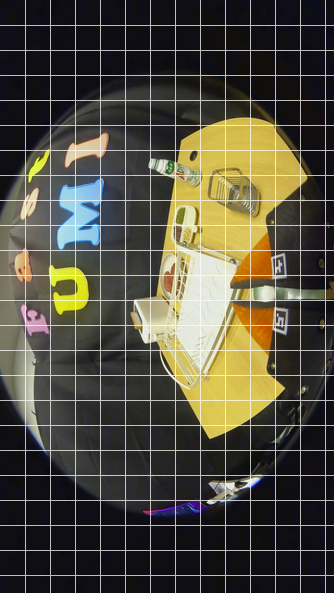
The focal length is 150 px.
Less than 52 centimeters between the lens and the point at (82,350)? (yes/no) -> No
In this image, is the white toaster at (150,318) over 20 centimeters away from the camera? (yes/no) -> Yes
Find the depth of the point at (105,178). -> 50.5 centimeters
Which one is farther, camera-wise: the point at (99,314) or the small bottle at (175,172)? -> The point at (99,314)
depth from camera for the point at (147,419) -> 62.8 centimeters
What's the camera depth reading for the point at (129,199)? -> 62.0 centimeters
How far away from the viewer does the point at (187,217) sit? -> 48.5 centimeters
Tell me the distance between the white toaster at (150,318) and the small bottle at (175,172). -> 52.7 centimeters
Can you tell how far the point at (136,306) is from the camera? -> 66.4 centimeters
